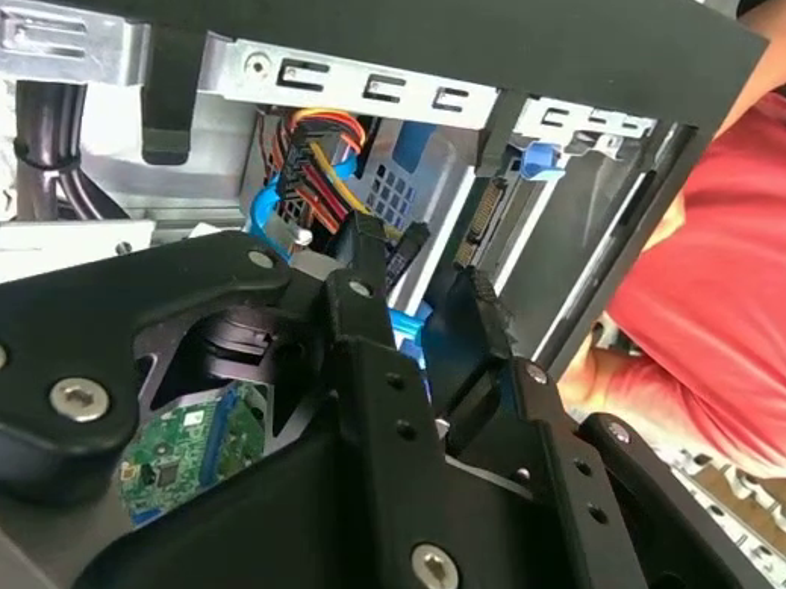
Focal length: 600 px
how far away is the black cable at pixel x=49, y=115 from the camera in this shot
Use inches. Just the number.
4.9
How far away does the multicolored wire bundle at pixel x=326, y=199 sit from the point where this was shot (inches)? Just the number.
6.7
